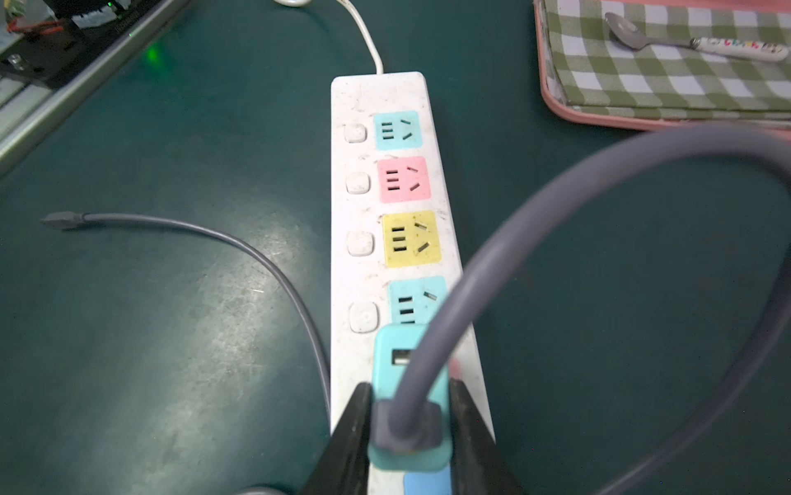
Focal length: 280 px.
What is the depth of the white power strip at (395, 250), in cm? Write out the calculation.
Actual span ≈ 7.6 cm
Edge pixels: (332, 250), (458, 250)
Span in pixels = 458 - 332 = 126 px
Depth = focal length × actual span / span in pixels = 280 × 7.6 / 126 = 16.9 cm
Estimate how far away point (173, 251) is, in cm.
20.1
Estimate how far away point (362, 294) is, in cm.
15.5
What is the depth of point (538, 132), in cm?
25.9
